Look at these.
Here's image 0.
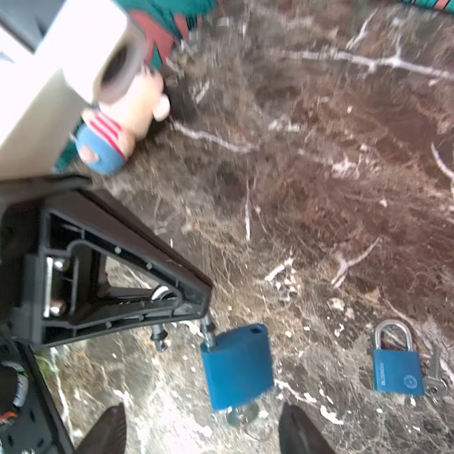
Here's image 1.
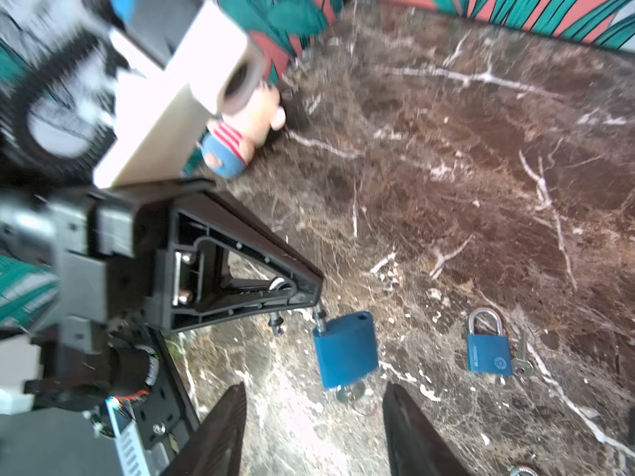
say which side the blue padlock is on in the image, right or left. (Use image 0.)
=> Right
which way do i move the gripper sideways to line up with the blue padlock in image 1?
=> Right
